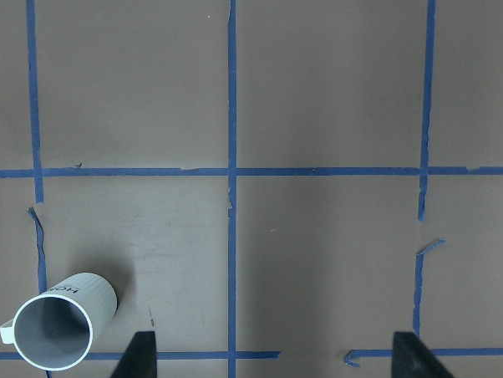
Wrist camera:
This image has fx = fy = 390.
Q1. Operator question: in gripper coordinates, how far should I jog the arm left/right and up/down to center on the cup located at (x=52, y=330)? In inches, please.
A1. left by 9.2in and down by 4.9in

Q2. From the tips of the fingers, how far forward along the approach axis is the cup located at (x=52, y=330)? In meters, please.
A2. 0.275m

